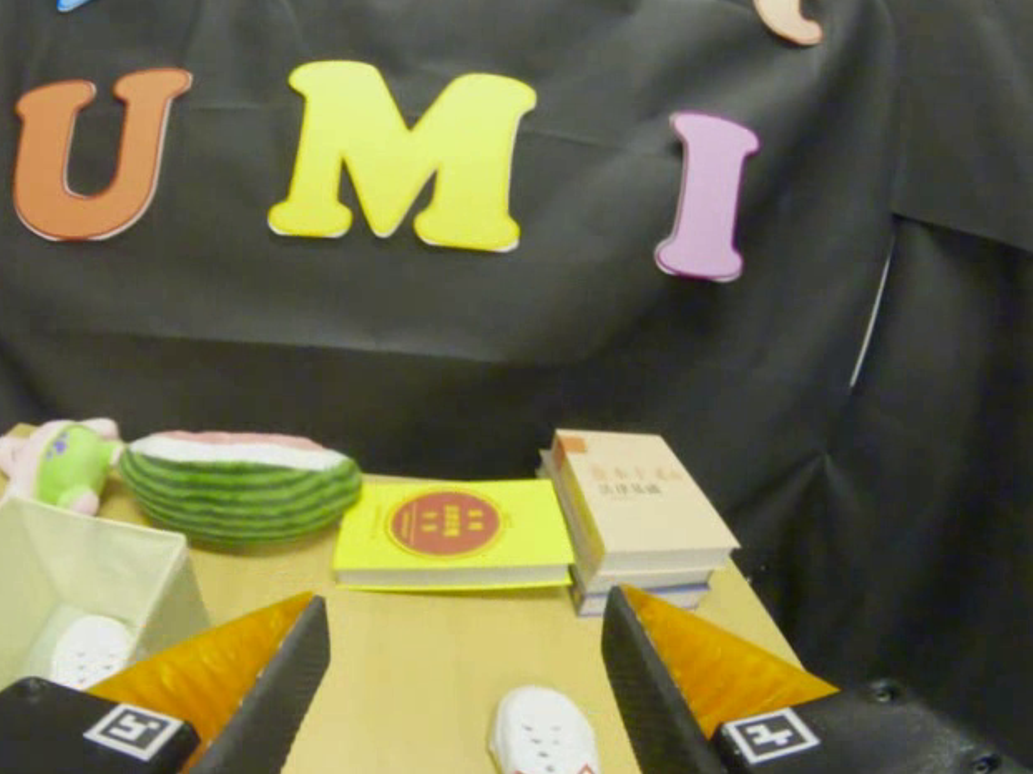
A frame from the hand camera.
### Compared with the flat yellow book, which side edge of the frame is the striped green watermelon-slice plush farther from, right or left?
right

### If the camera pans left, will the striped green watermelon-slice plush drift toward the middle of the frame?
yes

